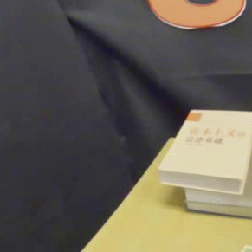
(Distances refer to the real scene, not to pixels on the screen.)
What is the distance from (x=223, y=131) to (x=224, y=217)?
0.20 metres

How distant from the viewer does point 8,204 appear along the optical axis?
74.6cm

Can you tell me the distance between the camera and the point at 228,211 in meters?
0.49

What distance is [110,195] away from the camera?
3.306ft

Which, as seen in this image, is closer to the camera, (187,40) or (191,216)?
(191,216)

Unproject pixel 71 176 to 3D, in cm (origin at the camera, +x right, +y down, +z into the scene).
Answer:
(-17.7, 18.8, 88.8)

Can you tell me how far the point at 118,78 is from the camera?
0.90 meters

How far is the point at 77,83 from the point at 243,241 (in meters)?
0.70

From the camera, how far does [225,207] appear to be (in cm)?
48.6

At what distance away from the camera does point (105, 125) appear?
96.5 cm

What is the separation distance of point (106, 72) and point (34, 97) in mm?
260

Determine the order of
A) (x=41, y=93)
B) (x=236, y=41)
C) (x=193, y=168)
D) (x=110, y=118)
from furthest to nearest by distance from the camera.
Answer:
(x=110, y=118) > (x=41, y=93) > (x=236, y=41) > (x=193, y=168)

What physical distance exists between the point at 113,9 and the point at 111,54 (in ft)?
0.56

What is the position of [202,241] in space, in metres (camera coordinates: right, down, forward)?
(0.151, 0.232, 0.458)

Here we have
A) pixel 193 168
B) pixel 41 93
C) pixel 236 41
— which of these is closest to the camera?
pixel 193 168

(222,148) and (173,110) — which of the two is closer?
(222,148)

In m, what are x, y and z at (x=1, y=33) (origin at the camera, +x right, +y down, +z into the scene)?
(-0.339, -0.323, 0.710)

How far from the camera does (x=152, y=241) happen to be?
0.48 meters

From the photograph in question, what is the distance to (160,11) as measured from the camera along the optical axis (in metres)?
0.73

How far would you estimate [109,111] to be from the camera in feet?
3.20

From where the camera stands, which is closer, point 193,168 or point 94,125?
point 193,168

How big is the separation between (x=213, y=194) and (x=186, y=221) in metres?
0.09

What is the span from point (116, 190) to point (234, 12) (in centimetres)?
80.4
